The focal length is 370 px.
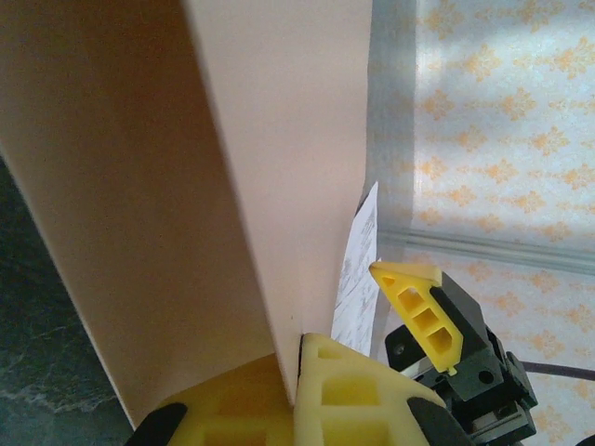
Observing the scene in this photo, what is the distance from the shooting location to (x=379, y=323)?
23.81 inches

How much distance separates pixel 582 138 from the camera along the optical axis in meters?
0.60

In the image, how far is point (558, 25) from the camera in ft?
1.64

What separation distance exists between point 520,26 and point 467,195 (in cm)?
33.3

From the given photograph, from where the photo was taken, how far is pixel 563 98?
56.2 centimetres

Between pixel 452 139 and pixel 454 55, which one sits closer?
pixel 454 55

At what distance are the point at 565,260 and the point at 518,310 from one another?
0.517 feet

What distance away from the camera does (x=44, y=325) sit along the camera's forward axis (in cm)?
9.6

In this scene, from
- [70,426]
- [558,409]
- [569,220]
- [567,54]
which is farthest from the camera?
[569,220]

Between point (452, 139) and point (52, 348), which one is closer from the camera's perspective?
point (52, 348)

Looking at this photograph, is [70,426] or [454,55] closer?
[70,426]

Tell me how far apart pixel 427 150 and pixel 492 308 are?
35.2 cm

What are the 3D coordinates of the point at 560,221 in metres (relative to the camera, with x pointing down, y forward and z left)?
(-0.005, 0.724, -0.534)

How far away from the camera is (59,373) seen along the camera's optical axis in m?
0.10

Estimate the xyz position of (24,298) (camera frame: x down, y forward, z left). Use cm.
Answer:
(1.9, 9.0, 6.7)

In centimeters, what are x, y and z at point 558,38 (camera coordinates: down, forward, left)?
(-26.2, 51.1, -37.4)

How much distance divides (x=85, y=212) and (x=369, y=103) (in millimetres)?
324

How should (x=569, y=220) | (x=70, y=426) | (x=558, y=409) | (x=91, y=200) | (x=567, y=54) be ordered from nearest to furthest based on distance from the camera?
1. (x=91, y=200)
2. (x=70, y=426)
3. (x=567, y=54)
4. (x=558, y=409)
5. (x=569, y=220)

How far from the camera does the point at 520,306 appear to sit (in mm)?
735

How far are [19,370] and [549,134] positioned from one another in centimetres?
74.4

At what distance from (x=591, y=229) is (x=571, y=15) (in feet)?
1.39

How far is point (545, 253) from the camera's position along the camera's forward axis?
77.8cm

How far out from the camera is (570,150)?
61.7cm
